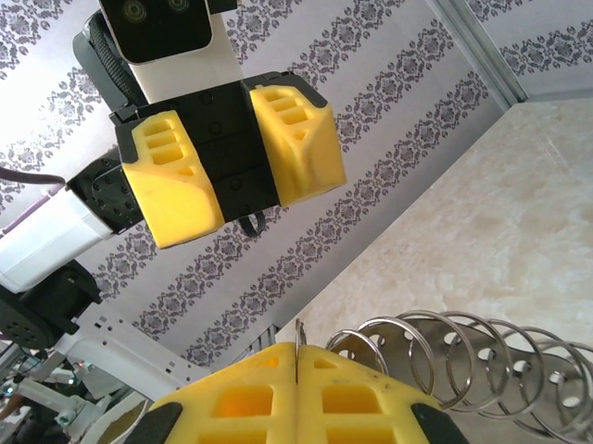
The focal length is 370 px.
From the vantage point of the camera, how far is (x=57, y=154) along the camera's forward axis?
2.263ft

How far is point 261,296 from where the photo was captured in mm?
828

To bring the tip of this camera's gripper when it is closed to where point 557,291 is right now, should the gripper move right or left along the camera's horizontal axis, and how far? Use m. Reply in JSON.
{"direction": "right", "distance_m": 0.284}

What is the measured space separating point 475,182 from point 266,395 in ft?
2.21

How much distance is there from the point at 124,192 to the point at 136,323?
2.073 ft

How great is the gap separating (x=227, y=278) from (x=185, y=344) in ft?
0.62

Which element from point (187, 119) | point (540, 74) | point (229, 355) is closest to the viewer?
point (187, 119)

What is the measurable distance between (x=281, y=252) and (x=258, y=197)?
614 millimetres

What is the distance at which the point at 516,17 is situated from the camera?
630 mm

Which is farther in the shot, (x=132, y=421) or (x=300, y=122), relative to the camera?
(x=132, y=421)

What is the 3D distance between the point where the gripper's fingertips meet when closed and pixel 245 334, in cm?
79.4

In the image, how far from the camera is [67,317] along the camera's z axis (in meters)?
0.41

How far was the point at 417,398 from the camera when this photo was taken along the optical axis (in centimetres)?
6.5

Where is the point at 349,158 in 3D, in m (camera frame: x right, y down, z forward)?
(0.113, -0.143, 0.778)

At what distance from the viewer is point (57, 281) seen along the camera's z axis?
0.40m

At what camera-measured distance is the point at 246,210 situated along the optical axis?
0.20 meters

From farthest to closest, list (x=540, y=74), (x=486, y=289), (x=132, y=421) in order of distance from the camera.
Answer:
(x=132, y=421), (x=540, y=74), (x=486, y=289)

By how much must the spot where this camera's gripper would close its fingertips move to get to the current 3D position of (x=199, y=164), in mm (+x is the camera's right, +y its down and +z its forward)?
(-34, -57, 33)

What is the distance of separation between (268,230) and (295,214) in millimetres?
68

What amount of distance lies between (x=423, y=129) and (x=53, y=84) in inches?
28.78

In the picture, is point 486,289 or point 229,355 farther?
point 229,355

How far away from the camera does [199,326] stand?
82.8cm

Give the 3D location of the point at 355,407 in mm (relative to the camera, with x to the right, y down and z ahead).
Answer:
(12, 36, 72)

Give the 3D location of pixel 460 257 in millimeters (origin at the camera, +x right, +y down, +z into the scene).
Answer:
(245, 48, 546)

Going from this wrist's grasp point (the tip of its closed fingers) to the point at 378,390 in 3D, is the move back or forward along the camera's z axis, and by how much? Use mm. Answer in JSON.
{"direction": "back", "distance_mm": 25}

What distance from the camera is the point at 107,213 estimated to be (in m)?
0.28

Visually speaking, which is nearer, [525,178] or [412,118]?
[525,178]
